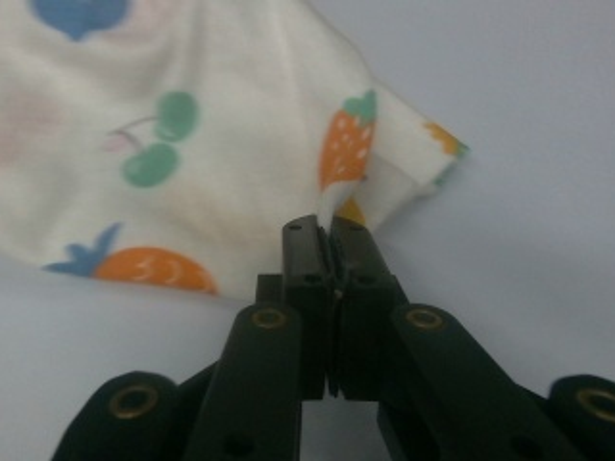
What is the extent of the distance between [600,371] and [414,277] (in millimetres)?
50

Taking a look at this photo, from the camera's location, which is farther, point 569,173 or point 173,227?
point 569,173

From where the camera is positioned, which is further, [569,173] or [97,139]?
[569,173]

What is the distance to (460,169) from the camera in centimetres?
13.2

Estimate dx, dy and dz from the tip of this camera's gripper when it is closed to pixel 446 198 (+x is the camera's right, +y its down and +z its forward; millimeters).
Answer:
(40, -16, 15)

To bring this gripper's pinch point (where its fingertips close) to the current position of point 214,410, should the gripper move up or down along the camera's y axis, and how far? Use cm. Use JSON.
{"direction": "down", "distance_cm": 1.7}

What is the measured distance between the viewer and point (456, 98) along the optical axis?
14.4 centimetres

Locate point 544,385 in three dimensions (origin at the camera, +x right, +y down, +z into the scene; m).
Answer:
(0.058, 0.038, 0.106)

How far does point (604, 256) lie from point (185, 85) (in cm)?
12.5

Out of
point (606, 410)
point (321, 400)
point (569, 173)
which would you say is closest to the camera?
point (606, 410)

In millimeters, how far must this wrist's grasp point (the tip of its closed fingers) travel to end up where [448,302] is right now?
38

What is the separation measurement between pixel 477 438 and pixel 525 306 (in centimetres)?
7.5

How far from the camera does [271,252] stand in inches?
3.72

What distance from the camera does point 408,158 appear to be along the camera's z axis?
0.354 feet

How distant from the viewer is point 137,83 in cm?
10.8

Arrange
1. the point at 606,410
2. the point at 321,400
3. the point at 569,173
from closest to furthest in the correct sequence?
the point at 606,410 → the point at 321,400 → the point at 569,173

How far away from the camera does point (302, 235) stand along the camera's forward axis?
90mm

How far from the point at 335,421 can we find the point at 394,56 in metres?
0.123

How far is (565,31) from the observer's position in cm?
16.0

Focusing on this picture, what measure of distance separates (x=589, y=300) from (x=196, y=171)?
4.25 inches

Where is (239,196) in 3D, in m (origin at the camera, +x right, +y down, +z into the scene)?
(-0.016, -0.008, 0.097)

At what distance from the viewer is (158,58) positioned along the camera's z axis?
111 mm

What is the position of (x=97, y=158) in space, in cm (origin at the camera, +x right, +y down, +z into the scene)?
(-5.0, -1.7, 9.7)

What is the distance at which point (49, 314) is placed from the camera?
10.7cm

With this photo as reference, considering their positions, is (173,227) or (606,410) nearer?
(606,410)

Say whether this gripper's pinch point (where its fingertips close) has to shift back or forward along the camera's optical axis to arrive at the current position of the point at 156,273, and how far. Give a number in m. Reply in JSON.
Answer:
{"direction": "back", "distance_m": 0.019}

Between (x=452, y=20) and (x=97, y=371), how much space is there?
0.169m
